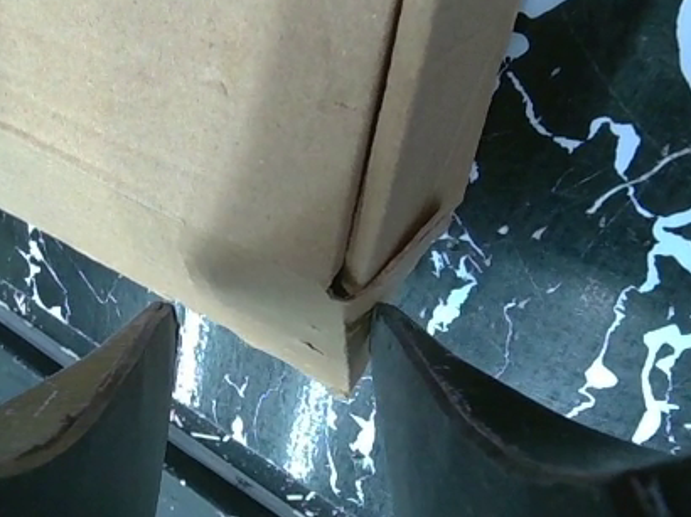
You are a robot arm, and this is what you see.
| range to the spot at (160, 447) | 0.122 m |
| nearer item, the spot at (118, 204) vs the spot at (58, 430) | the spot at (58, 430) |
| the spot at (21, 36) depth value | 0.134 m |
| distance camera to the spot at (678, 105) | 0.136 m |
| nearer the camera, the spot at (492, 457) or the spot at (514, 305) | the spot at (492, 457) |
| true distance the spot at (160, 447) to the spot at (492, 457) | 0.076 m |
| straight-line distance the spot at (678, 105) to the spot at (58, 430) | 0.127 m |
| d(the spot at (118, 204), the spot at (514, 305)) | 0.101 m |
